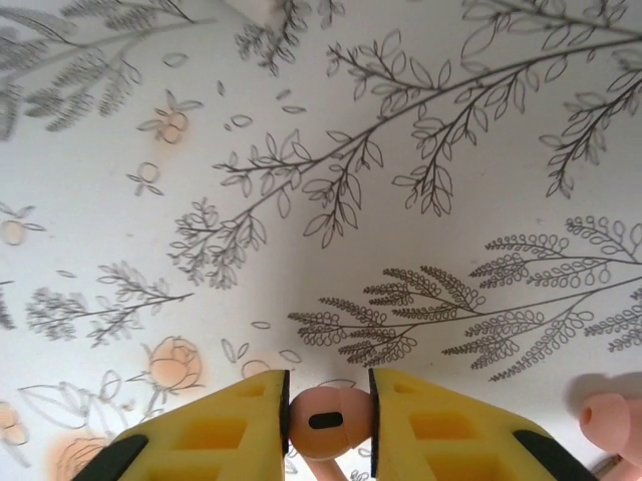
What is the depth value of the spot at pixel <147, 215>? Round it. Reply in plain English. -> Somewhere near 0.11 m.
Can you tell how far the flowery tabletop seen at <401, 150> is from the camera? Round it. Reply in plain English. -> Its depth is about 0.09 m.
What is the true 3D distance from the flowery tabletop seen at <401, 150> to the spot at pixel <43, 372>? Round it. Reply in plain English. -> Around 0.13 m.
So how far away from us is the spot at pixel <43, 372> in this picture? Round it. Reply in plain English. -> I'd estimate 0.13 m.
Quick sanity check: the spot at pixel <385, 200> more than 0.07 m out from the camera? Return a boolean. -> true
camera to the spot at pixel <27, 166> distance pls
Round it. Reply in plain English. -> About 0.12 m.
